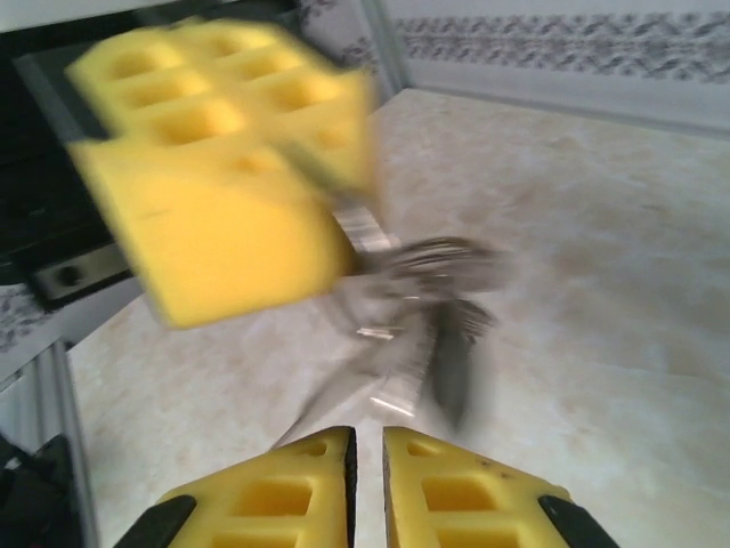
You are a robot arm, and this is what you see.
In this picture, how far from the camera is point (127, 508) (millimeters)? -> 428 mm
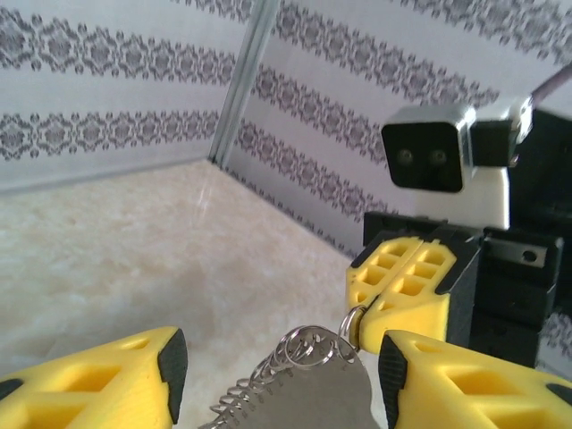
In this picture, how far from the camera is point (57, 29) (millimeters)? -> 470 mm
